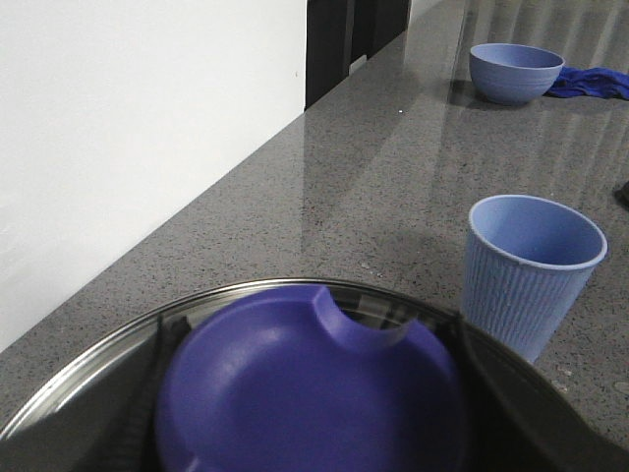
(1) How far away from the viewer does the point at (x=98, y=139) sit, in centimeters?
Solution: 37.6
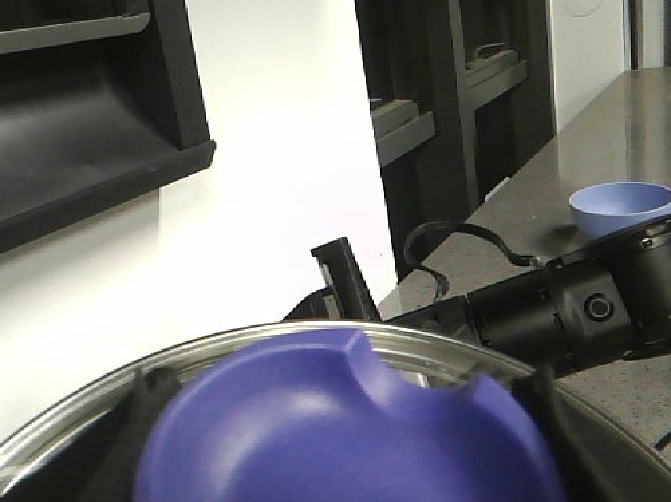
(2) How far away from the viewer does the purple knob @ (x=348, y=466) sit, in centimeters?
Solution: 8.9
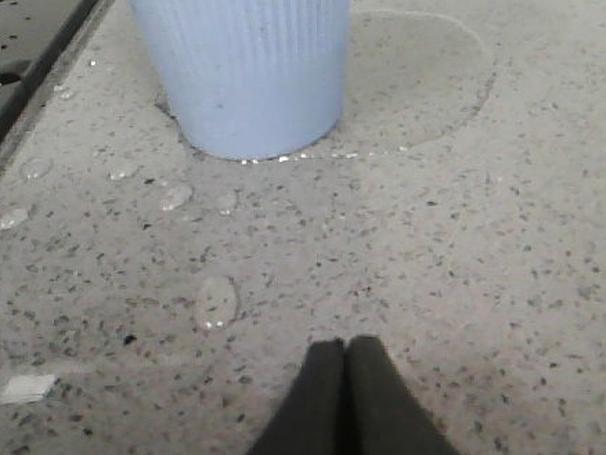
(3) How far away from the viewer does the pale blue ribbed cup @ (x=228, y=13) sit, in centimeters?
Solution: 17.8
